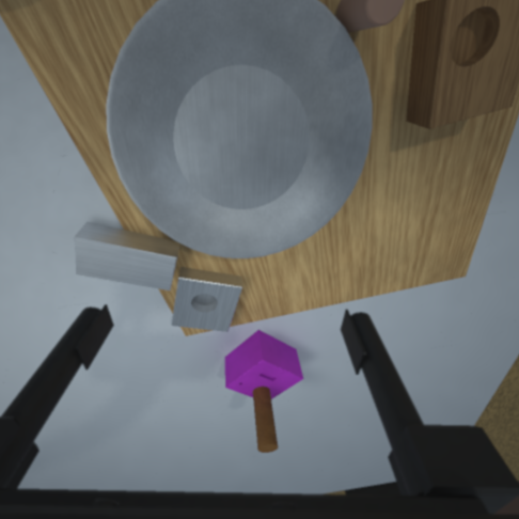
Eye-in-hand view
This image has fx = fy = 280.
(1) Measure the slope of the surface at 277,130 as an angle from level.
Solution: 0°
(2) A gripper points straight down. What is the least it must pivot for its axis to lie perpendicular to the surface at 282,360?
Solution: 90°
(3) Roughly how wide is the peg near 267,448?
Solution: 2.2 centimeters
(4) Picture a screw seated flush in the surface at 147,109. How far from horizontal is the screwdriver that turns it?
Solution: 61°
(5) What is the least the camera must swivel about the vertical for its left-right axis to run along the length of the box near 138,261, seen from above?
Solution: 19°
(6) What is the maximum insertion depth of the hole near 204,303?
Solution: 1.0 centimeters
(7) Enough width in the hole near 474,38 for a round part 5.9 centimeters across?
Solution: No
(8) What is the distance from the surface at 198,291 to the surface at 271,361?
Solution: 12.2 centimeters
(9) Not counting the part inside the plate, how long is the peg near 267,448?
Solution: 6.3 centimeters
